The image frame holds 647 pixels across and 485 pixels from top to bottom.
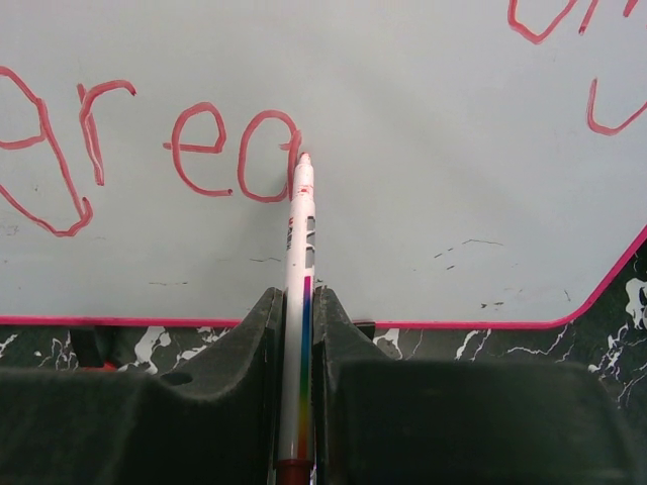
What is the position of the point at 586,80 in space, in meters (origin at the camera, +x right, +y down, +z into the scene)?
(0.108, -0.067, 0.179)

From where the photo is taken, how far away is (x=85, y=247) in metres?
0.213

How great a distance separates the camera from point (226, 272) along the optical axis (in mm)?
232

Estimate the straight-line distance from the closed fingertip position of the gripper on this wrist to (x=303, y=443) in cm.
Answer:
5.7

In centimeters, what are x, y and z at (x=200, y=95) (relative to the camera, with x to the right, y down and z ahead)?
(-4.8, -5.7, 16.9)

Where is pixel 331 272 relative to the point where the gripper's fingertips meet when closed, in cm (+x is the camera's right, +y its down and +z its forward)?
(1.2, -0.3, 8.9)

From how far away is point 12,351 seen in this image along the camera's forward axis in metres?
0.259

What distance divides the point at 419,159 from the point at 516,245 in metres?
0.084

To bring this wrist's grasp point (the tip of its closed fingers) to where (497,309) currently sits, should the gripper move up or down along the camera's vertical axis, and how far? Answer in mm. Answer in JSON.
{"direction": "down", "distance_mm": 23}

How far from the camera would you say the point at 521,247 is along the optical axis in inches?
9.42

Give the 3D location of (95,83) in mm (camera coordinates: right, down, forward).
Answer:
(-85, -59, 163)

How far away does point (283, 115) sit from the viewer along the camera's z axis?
0.178 m

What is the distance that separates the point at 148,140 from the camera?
180 mm

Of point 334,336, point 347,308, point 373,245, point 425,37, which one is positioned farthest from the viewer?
point 347,308

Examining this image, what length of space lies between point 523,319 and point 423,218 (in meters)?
0.119

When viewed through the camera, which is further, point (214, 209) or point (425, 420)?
point (214, 209)

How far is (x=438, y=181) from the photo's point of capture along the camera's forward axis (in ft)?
0.676

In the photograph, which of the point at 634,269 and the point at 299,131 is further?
the point at 634,269

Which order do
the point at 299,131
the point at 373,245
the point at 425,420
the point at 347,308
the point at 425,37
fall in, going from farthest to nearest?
the point at 347,308 → the point at 373,245 → the point at 299,131 → the point at 425,37 → the point at 425,420

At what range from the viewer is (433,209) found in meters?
0.217

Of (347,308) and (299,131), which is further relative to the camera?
(347,308)

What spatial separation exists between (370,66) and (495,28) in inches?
1.89

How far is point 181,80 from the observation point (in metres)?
0.165

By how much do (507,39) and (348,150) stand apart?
2.91 inches

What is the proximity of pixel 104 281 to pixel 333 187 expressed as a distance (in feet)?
0.427

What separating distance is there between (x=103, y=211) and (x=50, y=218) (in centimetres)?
2.5

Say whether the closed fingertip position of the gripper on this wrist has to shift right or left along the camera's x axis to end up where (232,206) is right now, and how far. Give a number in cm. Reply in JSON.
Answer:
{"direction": "left", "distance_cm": 3.5}
